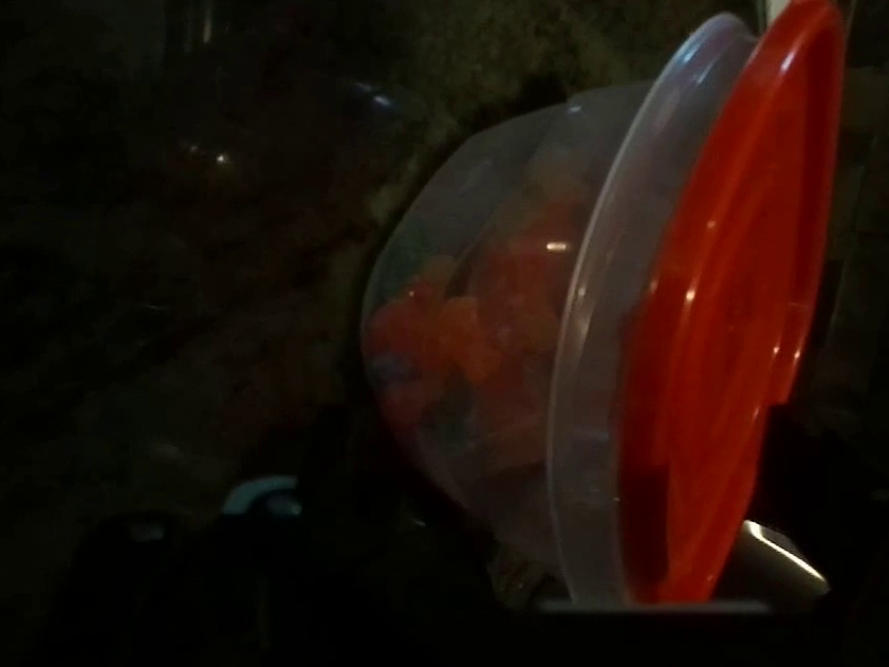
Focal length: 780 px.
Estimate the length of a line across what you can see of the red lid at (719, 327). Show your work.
Real size ~ 15.5 cm
Endpoints: (629, 578), (835, 8)
Apparent size = sqrt((835 - 629)**2 + (578 - 8)**2) = 606 px
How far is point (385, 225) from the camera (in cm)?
22.7
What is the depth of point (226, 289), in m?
0.181
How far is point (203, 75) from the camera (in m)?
0.163
